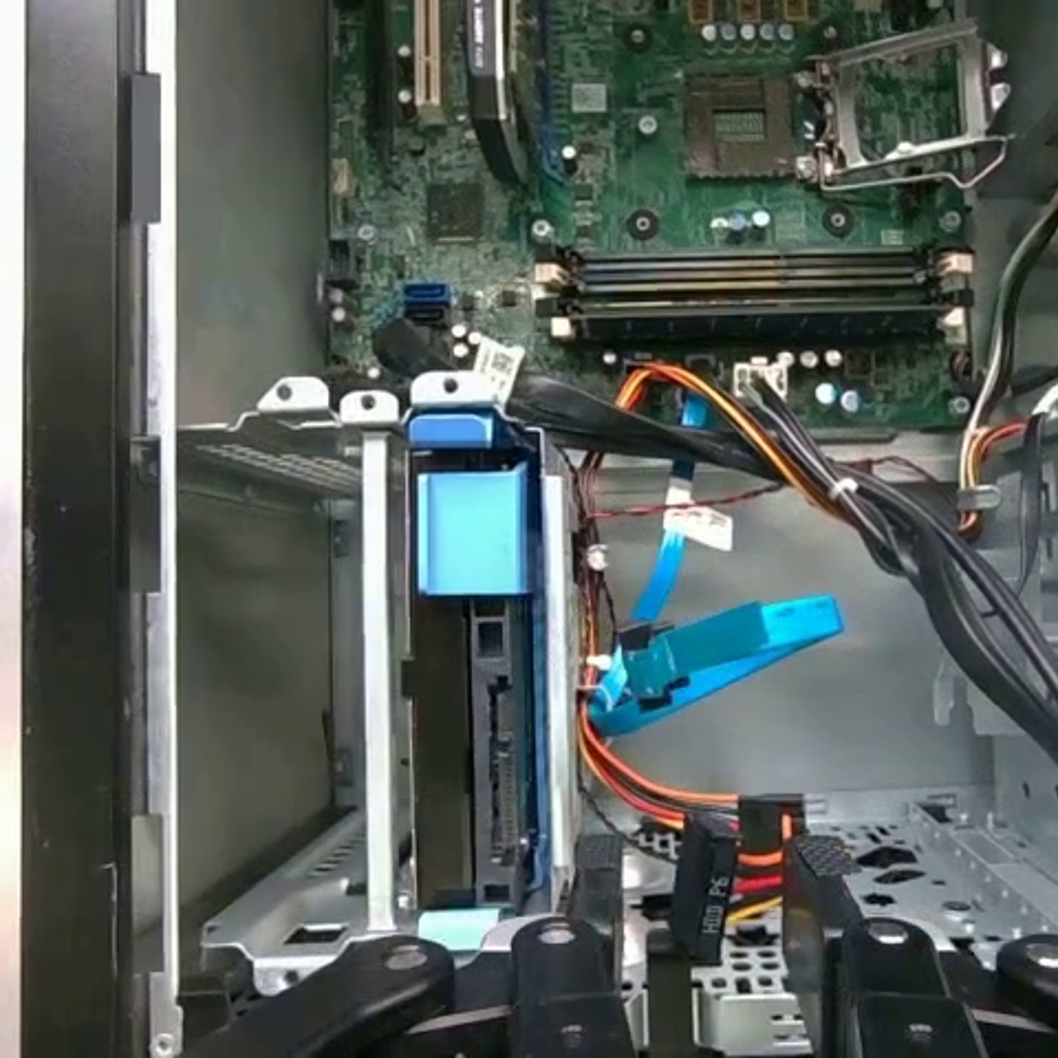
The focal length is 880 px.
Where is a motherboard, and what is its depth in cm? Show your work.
Position in the image: (580, 181)
Edges: (331, 216), (968, 216)
Span in pixels = 968 − 331 = 637 px
Physical span ≈ 24.3 cm
Distance = focal length × physical span ÷ span in pixels = 880 × 24.3 ÷ 637 = 33.6 cm
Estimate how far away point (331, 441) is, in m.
0.215
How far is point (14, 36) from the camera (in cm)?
17.4
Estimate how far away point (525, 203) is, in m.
0.334
